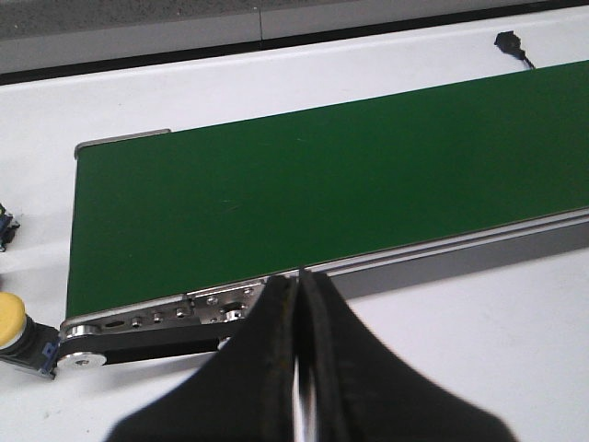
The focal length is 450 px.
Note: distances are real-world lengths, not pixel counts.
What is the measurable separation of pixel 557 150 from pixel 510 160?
0.04 m

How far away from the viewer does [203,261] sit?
31.2cm

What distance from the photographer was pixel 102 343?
0.28 m

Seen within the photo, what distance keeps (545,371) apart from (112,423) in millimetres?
312

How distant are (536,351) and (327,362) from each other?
32.9 centimetres

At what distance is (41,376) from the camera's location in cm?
32.7

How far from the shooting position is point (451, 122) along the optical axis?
0.38m

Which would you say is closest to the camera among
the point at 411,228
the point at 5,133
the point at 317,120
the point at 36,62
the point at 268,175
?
the point at 411,228

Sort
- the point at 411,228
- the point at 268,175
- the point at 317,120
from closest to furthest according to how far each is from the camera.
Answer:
the point at 411,228, the point at 268,175, the point at 317,120

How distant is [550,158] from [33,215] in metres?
0.45

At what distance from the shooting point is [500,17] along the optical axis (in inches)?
23.06

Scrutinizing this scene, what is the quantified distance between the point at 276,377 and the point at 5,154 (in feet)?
1.61

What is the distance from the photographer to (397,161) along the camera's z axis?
1.185 ft

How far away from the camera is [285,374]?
0.07 meters

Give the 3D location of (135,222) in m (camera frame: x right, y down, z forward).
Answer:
(-0.117, 0.016, 0.332)

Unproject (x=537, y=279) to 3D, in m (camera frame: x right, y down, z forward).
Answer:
(0.200, 0.065, 0.376)

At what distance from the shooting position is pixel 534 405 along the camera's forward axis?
32.1 cm

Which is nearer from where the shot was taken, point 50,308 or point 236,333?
point 236,333

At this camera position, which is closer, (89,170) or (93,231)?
(93,231)

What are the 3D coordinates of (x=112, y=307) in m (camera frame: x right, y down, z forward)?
(-0.118, 0.069, 0.293)

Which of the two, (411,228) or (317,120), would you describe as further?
(317,120)

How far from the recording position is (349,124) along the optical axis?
38.5cm

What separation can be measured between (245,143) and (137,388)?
202 mm
